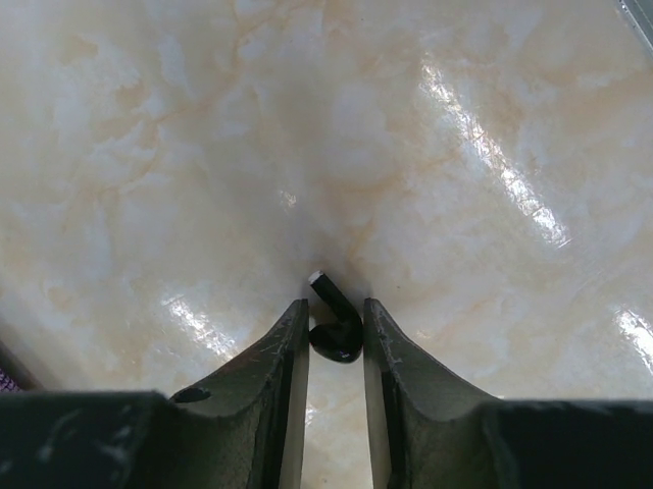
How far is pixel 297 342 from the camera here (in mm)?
104

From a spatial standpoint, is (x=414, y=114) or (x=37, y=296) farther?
(x=37, y=296)

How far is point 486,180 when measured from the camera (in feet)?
0.435

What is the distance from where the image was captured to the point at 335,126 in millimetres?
131

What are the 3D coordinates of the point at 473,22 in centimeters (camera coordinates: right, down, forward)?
(4.0, -6.1, 11.9)

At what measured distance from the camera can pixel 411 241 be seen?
14.1 cm

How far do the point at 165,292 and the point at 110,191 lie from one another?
38 millimetres

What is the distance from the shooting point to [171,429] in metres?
0.034

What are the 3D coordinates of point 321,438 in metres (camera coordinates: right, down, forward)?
(-0.002, 0.076, 0.173)

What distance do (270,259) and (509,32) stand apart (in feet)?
0.321

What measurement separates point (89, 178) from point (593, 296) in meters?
0.169

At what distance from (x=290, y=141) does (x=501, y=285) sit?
8.3 centimetres

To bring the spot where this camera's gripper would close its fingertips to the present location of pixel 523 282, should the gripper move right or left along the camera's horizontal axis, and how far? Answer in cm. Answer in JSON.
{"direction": "right", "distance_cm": 6.2}

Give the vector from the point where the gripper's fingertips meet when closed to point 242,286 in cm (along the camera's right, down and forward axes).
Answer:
(-3.2, -0.7, 0.4)

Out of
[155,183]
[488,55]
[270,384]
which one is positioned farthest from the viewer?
[155,183]

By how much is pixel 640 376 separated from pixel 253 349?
0.142 meters

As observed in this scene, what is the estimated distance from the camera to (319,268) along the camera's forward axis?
0.147m

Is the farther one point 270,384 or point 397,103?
point 397,103

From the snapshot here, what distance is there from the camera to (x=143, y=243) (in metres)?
0.150

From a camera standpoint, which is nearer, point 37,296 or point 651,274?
point 651,274

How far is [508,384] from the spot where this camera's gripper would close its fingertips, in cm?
7.0

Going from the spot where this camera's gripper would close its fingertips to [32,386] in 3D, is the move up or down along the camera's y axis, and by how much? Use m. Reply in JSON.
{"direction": "down", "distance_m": 0.034}

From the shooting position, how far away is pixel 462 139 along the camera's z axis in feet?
0.423

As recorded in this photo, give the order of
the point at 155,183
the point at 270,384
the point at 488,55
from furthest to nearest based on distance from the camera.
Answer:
1. the point at 155,183
2. the point at 488,55
3. the point at 270,384

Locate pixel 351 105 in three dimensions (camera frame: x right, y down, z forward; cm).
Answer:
(0.7, -4.1, 12.9)

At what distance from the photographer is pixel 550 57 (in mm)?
120

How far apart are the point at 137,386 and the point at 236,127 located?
107 mm
